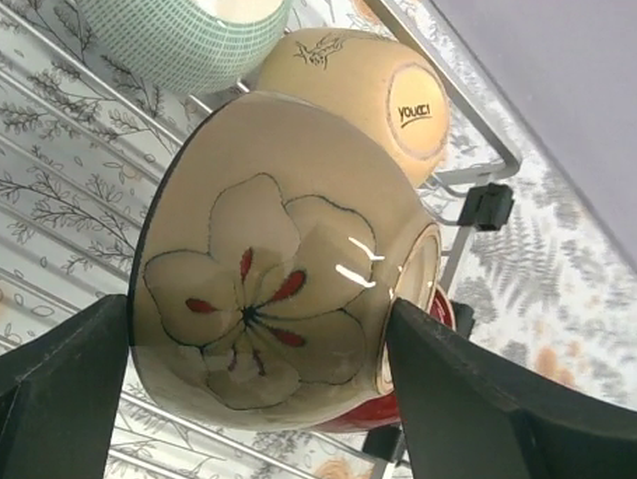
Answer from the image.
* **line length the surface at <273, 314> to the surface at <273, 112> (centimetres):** 5.2
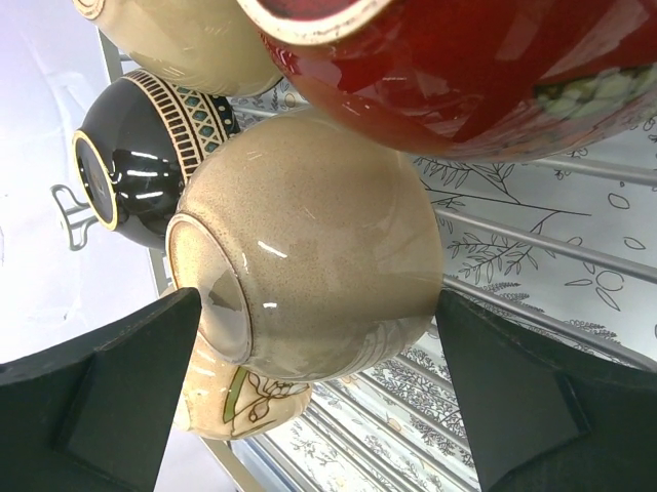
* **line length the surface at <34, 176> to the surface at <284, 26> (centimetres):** 31.5
